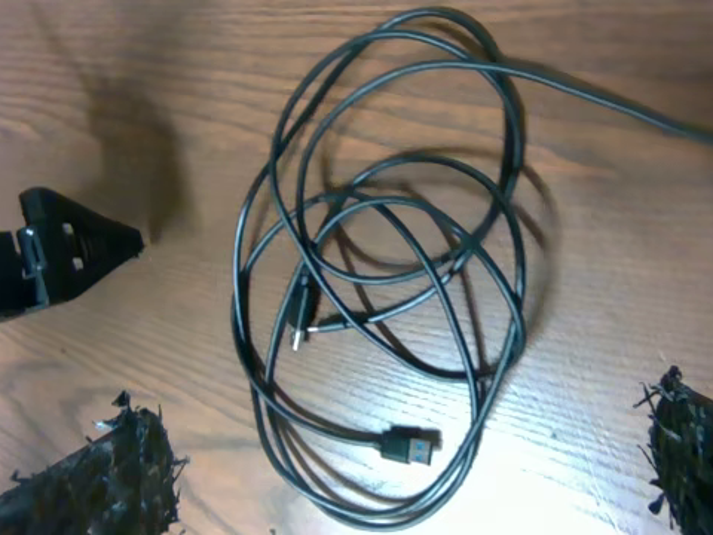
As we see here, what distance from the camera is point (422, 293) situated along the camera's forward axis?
10.11 inches

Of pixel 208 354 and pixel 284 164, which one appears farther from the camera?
pixel 208 354

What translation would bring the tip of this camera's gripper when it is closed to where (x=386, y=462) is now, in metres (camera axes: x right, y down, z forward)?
(0.010, 0.076, 0.178)

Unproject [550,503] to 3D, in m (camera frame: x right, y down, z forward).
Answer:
(0.096, 0.117, 0.230)

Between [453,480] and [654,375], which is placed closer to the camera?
[654,375]

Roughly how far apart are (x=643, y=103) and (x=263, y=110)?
0.729ft

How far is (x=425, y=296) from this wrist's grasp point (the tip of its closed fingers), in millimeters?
165

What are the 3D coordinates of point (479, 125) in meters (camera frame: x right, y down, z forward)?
(0.065, -0.075, 0.251)

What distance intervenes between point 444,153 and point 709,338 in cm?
15.5

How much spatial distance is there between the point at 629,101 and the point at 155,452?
23.6 centimetres

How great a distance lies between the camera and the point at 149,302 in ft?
1.20

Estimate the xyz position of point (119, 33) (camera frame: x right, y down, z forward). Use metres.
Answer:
(-0.182, -0.181, 0.386)

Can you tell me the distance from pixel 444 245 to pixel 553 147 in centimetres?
7.4

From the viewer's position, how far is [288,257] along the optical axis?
306mm

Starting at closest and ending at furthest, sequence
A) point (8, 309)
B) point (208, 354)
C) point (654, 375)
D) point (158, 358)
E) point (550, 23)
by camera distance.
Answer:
point (654, 375), point (550, 23), point (8, 309), point (208, 354), point (158, 358)

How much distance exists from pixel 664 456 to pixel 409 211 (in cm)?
19.6

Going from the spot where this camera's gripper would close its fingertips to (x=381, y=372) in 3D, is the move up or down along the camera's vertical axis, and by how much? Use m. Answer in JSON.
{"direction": "down", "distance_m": 0.025}

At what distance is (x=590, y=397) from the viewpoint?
0.22m

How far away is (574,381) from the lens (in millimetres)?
226

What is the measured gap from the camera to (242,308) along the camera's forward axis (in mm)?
322

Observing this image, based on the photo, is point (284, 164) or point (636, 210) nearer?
point (636, 210)

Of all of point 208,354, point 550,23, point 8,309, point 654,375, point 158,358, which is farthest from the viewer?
point 158,358

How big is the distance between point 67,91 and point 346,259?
0.981ft

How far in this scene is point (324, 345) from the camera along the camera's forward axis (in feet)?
0.96

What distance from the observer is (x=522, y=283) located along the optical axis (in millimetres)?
235

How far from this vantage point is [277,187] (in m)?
0.29

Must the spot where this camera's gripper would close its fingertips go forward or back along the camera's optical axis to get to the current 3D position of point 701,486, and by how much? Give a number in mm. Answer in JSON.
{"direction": "back", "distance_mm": 17}
